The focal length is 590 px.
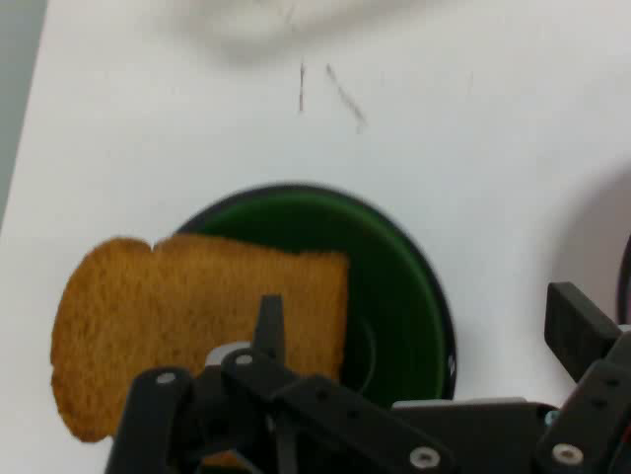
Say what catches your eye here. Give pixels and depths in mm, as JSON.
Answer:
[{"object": "toast", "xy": [178, 326], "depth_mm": 237}]

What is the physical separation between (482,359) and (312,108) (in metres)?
0.15

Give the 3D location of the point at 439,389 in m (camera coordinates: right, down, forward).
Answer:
(0.050, 0.062, 0.243)

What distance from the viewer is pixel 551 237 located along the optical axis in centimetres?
27.9

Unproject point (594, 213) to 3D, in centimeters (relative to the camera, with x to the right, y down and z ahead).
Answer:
(12.8, -1.0, 27.7)

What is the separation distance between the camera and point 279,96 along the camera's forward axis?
0.31 m

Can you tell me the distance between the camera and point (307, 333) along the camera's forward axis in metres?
0.25

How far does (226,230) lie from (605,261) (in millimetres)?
171

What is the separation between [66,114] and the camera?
1.094 feet

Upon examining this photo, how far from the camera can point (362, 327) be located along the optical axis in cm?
26.8

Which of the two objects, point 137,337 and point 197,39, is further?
point 197,39

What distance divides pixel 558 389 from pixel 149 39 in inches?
10.80

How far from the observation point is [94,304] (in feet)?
0.78

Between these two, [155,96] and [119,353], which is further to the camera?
[155,96]

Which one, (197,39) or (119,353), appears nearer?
(119,353)

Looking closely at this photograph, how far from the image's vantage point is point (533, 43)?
0.30 meters

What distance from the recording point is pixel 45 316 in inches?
12.44

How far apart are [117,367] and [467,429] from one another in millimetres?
164
